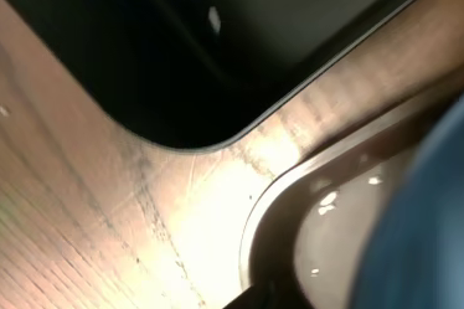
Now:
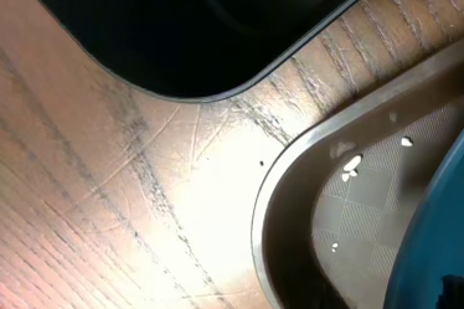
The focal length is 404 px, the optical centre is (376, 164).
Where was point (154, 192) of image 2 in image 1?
[155, 223]
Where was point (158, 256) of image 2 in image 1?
[156, 280]
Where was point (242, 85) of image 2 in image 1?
[232, 137]
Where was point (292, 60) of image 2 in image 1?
[275, 113]
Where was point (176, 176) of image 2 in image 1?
[175, 208]
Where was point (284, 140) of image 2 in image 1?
[270, 178]
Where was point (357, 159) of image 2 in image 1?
[333, 195]
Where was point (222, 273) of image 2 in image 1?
[214, 297]
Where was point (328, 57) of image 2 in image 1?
[306, 109]
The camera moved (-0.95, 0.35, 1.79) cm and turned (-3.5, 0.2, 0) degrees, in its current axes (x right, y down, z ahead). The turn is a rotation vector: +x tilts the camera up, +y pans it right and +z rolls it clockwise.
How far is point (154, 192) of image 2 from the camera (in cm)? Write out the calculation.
Match in image 1: (155, 223)
Lens distortion: small
Without the rotation = (155, 223) rotated by (3.5, -0.2, 0) degrees = (155, 198)
Shift in y = 198 − 192 = 6 px, too small to triangulate
Depth by eye ≈ 13.8 cm
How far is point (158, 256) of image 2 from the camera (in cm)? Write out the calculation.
Match in image 1: (156, 280)
Lens distortion: small
Without the rotation = (156, 280) rotated by (3.5, -0.2, 0) degrees = (158, 254)
Shift in y = 254 − 256 = -2 px, too small to triangulate
Depth by eye ≈ 14.8 cm
